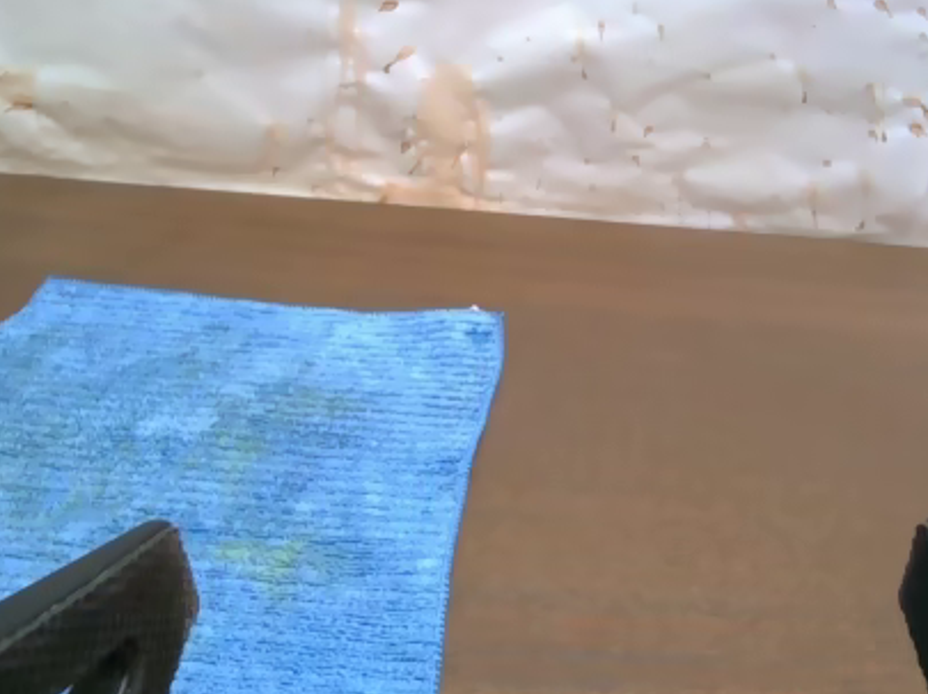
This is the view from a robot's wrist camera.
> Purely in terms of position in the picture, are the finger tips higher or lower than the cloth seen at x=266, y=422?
Lower.
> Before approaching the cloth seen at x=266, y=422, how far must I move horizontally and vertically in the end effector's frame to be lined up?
0.148 meters to the left and 0.150 meters down.
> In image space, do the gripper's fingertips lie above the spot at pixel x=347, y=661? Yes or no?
Yes.
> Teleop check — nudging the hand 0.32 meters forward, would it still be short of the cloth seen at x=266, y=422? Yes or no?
No.
